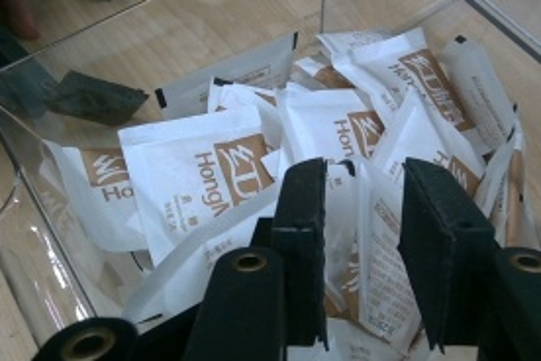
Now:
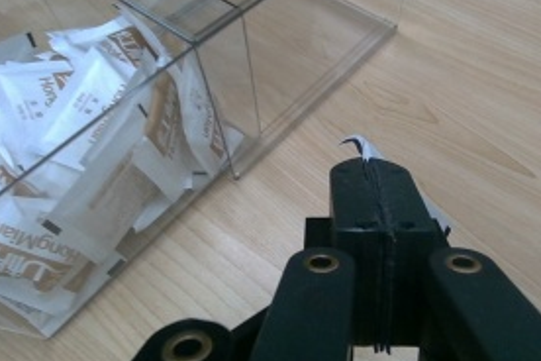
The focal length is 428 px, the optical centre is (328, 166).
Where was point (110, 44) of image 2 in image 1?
[411, 76]
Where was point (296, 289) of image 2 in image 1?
on the gripper
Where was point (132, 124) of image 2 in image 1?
hidden
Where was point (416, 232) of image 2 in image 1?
on the gripper
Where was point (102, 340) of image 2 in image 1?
out of view
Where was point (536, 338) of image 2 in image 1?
on the gripper
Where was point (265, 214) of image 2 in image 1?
out of view
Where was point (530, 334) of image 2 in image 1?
on the gripper
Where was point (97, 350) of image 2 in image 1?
out of view
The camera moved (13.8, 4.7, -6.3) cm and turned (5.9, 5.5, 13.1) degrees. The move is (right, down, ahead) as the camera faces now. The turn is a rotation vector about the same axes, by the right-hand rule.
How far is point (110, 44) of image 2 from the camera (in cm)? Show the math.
Same point in image 1: (411, 76)
Lens distortion: small
Corrected for the turn = (411, 76) rotated by (-5.9, -5.5, -13.1) degrees = (351, 110)
Disparity in x = 351 − 110 = 241 px
Pixels from centre = 351 − 328 = 23 px
Depth = (focal length × move right − pixels from centre × move ahead) ÷ disparity = (428 × 13.8 − 23 × (-6.3)) ÷ 241 = (5906.4 − (-144.9)) ÷ 241 = 6051.3 ÷ 241 = 25.1 cm
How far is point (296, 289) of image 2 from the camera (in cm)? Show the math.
Same point in image 1: it moves with the camera, so can't triangulate
Depth ≈ 6.7 cm
